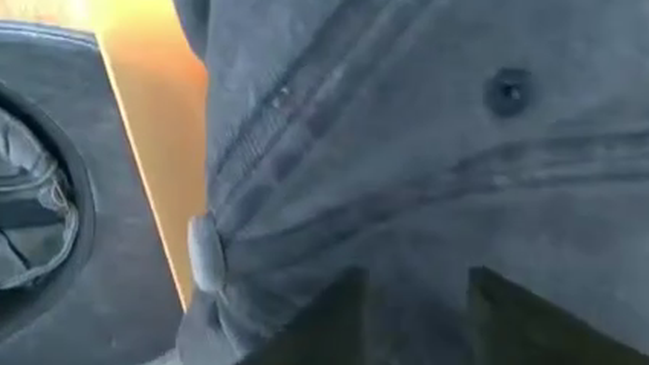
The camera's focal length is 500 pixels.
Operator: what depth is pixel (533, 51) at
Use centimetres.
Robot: 11.8 centimetres
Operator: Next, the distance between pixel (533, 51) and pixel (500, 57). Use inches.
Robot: 0.3 inches
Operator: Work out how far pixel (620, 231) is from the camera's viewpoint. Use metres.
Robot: 0.124 metres
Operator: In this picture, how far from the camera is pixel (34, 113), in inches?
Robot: 9.4 inches
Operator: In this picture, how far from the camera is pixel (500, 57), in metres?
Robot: 0.117 metres
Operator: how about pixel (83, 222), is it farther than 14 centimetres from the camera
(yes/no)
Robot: yes
